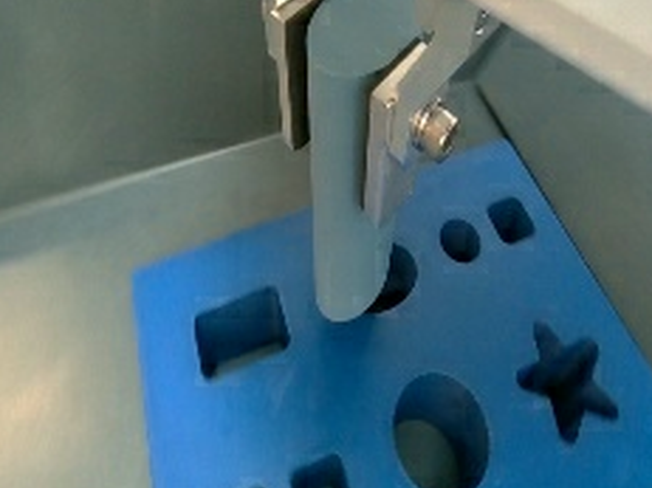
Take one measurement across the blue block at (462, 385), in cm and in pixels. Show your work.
Actual span ~ 23.4 cm
Opposite edges: (148, 414), (649, 368)
Span in pixels = sqrt((649 - 148)**2 + (414 - 368)**2) = 503 px
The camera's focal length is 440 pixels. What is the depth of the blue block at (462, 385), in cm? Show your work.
Distance from the camera = focal length * actual span / span in pixels = 440 * 23.4 / 503 = 20.5 cm
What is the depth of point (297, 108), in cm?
14.2
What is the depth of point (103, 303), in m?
0.274
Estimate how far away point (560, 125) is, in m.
0.307
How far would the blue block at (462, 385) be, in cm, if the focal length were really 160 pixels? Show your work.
Distance from the camera = focal length * actual span / span in pixels = 160 * 23.4 / 503 = 7.4 cm
